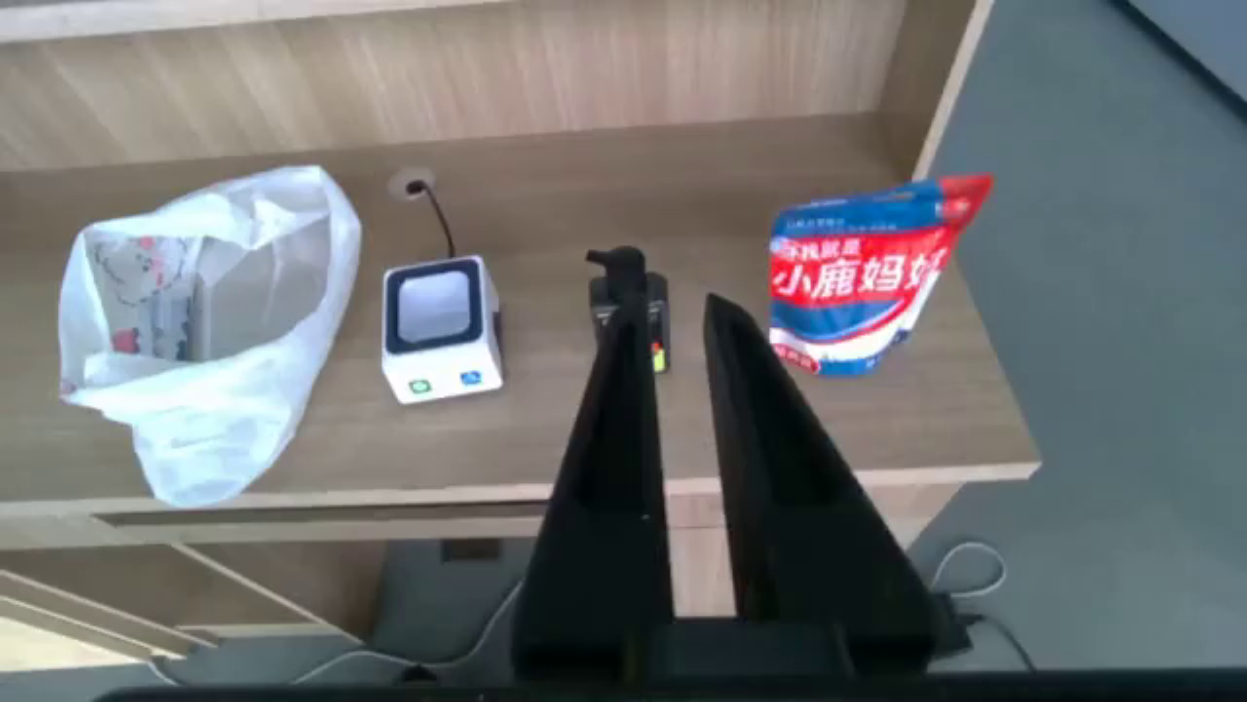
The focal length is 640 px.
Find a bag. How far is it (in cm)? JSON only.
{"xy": [209, 281], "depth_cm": 69.0}
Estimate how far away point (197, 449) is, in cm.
51.8
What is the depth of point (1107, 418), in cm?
140.1
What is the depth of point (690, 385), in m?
0.584
